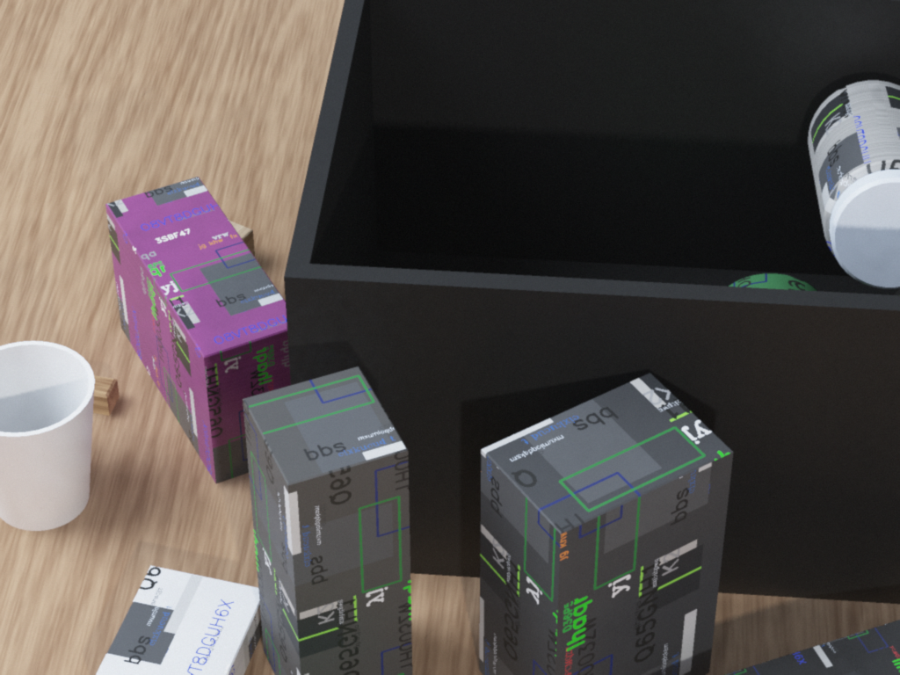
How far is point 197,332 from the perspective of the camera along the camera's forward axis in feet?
4.45

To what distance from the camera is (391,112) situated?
149.3cm

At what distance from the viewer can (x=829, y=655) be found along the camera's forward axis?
4.085 feet

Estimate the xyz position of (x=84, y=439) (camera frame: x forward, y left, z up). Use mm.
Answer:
(1350, 211, -59)

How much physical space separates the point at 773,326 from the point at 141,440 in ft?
1.42

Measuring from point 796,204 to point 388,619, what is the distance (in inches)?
17.75

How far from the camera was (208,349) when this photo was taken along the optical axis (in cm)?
134.5

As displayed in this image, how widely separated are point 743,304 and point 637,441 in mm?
90

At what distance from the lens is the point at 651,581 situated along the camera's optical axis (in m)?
1.21

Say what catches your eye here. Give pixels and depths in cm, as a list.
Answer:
- box (198, 315): 136.8 cm
- block (105, 395): 144.3 cm

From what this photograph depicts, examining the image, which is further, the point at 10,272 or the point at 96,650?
the point at 10,272

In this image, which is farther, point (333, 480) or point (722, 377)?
point (722, 377)

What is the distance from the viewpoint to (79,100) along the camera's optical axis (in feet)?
5.60

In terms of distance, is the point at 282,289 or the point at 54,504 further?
the point at 282,289

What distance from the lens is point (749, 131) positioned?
147.9 centimetres

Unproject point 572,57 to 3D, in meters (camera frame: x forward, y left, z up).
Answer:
(1.453, -0.076, 0.174)

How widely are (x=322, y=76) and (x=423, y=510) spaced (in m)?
0.51

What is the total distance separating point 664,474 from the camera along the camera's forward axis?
1.17 meters
